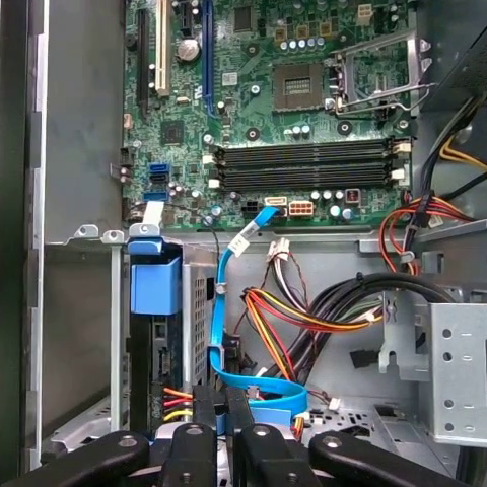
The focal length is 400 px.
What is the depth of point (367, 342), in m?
0.327
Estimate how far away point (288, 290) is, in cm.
31.1
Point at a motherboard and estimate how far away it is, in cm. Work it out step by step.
Position in the image: (244, 88)
Endpoints: (124, 115), (409, 115)
Apparent size = 409 − 124 = 285 px
Real size ≈ 23.9 cm
Depth = focal length × real size ÷ apparent size = 400 × 23.9 ÷ 285 = 33.5 cm
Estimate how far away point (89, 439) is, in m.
0.229
